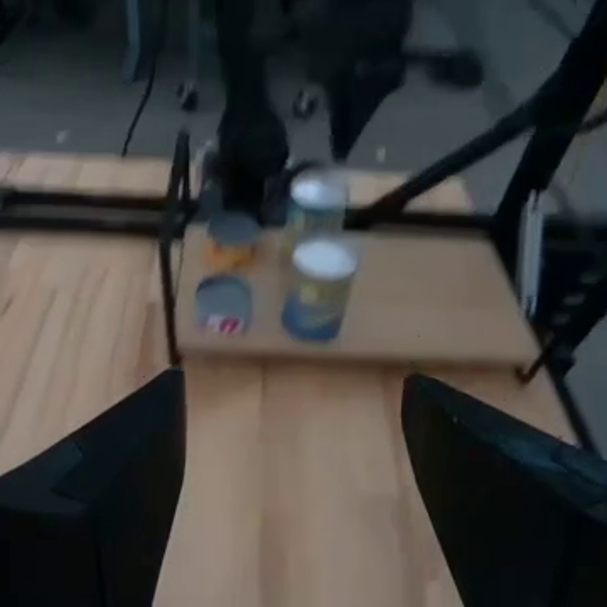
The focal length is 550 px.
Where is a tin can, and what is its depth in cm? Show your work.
Position in the image: (317, 188)
Edge pixels: (288, 211), (343, 219)
Apparent span = sqrt((343 - 288)**2 + (219 - 211)**2) = 56 px
Real span ~ 6.1 cm
Depth = focal length * real span / apparent span = 550 * 6.1 / 56 = 59.9 cm
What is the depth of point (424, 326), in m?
0.617
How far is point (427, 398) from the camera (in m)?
0.094
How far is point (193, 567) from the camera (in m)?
0.468
